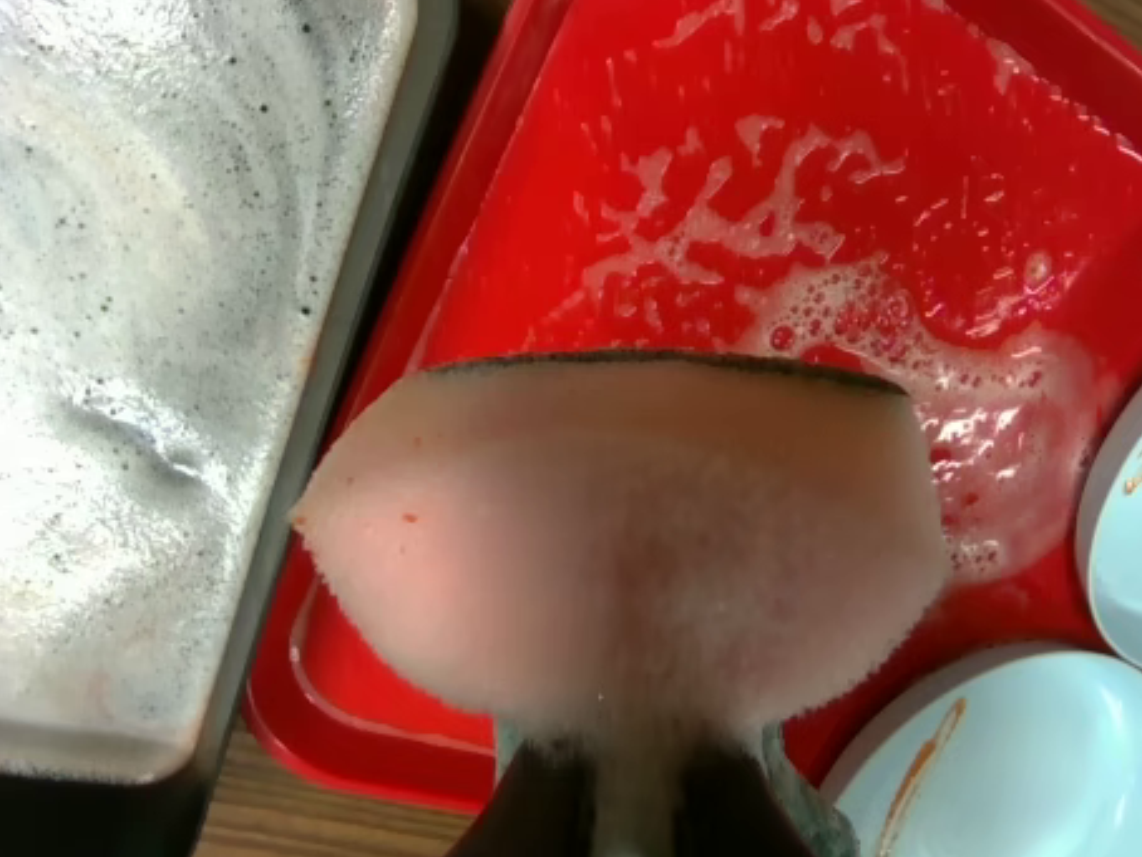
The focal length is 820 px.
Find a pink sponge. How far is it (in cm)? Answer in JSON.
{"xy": [620, 531], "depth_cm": 7.3}
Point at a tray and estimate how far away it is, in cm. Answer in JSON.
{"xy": [1072, 167], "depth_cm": 24.5}
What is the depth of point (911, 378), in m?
0.261
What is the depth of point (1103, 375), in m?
0.279
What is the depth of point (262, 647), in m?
0.238
